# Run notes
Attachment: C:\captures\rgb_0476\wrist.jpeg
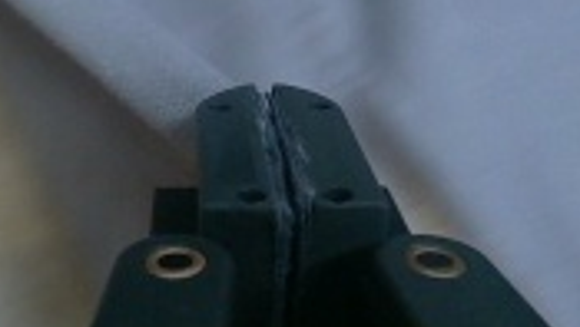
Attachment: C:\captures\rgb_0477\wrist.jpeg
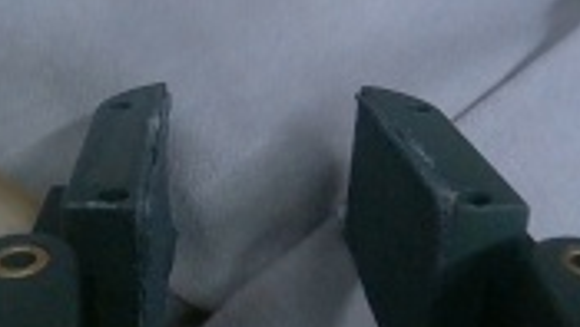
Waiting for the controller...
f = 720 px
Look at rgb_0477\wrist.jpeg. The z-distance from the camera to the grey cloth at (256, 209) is 10.7 cm.
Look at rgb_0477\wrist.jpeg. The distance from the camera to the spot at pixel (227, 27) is 12.3 cm.
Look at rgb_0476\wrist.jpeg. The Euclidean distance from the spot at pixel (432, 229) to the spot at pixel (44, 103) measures 12.5 cm.
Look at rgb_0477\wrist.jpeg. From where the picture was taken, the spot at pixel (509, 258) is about 7.8 cm away.
